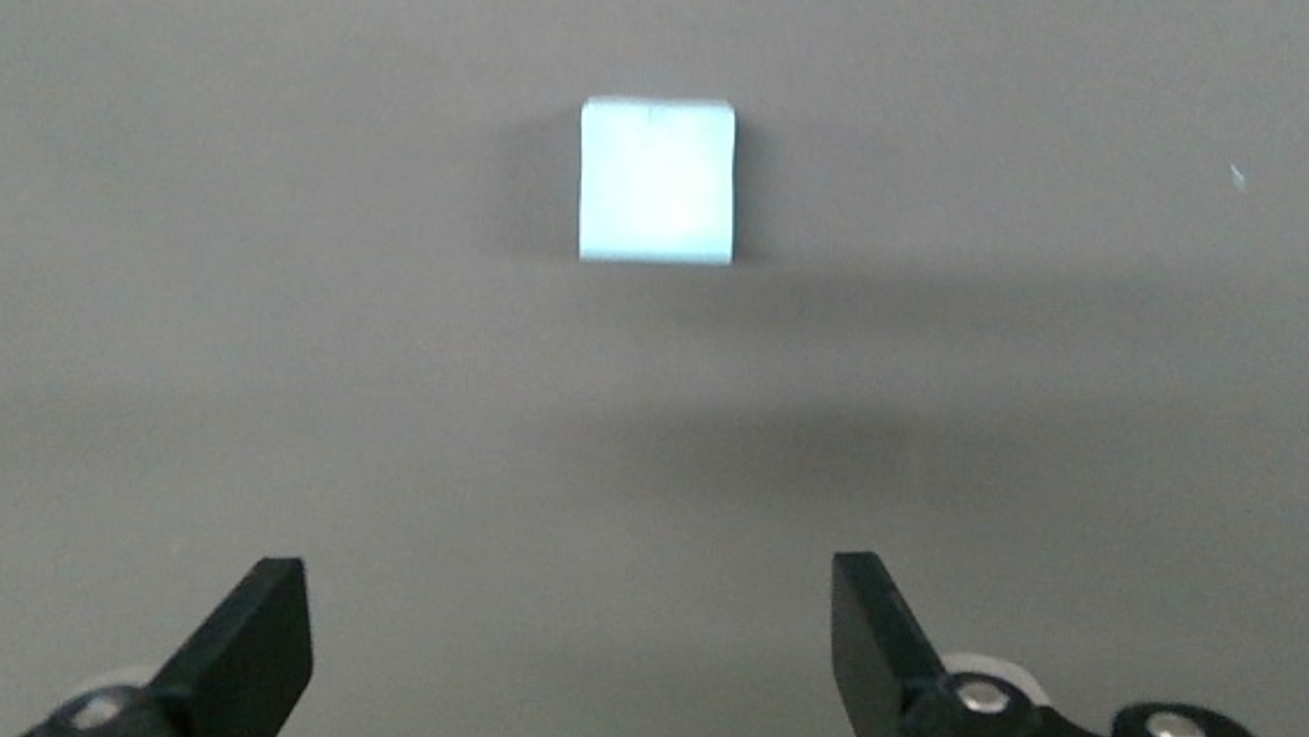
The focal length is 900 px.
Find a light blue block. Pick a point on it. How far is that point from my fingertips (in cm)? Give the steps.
Where the fingertips would meet: pixel (574, 613), depth ~ 16.4 cm
Light blue block: pixel (656, 158), depth ~ 36.5 cm
Ahead = object depth - fingertip depth = 36.5 - 16.4 = 20.1 cm
Right of the fingertips ~ 2.1 cm
Down from the fingertips ~ -10.9 cm
Distance = sqrt(ahead**2 + right**2 + down**2) = sqrt(20.1**2 + 2.1**2 + (-10.9)**2) = 23.0 cm
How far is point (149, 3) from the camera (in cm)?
39.9
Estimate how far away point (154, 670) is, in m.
0.48
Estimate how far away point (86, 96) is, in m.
0.41
